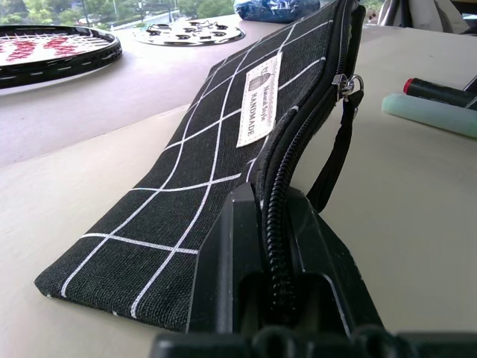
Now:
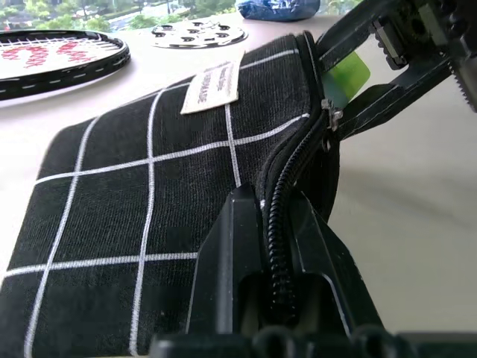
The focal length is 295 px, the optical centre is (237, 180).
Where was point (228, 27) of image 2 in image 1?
[225, 27]
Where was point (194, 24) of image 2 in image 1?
[191, 23]
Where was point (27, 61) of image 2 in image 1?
[11, 54]
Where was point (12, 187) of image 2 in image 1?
out of view
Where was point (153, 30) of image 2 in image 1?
[148, 29]
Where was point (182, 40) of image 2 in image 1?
[178, 38]
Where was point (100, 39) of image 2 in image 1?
[92, 36]
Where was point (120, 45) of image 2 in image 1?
[111, 40]
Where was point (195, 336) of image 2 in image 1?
on the gripper
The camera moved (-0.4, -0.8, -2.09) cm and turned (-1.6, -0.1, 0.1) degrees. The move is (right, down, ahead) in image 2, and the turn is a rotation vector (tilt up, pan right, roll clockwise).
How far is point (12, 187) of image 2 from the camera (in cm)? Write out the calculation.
Same point in image 1: out of view, so can't triangulate
Depth by eye ≈ 17.2 cm
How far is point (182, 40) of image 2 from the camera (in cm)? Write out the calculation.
Same point in image 1: (178, 38)
Lens distortion: small
Corrected for the turn = (178, 38) rotated by (1.6, 0.1, -0.1) degrees = (177, 28)
Disparity in y = 28 - 40 = -12 px
Pixels from centre = 28 - 180 = -152 px
Depth = (focal length * move down - pixels from centre * move ahead) / disparity = (295 * (-0.8) - (-152) * (-2.09)) / (-12) = (-236 - 317.68) / (-12) = -553.68 / (-12) = 46.1 cm
